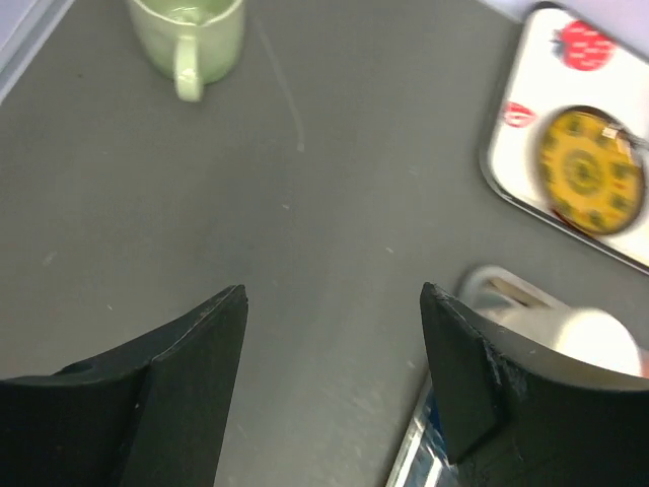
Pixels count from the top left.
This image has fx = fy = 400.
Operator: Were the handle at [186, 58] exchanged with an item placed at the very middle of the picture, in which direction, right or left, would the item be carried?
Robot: left
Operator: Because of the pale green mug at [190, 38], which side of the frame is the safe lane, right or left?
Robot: right
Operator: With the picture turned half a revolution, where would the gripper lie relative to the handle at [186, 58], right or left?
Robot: left
